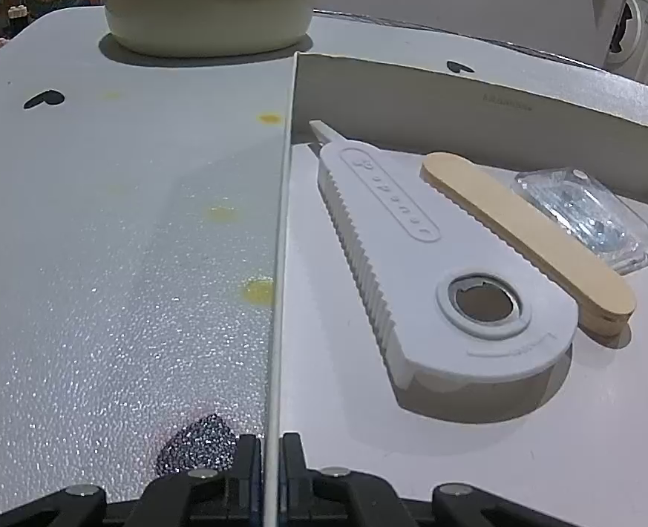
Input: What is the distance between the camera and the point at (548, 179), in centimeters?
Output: The point at (548, 179) sits about 32.0 cm away.
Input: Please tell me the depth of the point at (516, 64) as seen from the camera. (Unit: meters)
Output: Roughly 0.538 m.
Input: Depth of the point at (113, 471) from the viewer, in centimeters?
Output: The point at (113, 471) sits about 15.4 cm away.
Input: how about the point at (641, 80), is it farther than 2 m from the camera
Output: Yes
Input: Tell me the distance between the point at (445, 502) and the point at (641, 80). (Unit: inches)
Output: Approximately 121.8 in.
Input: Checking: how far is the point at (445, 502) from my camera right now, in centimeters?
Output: It's 8.8 cm away.
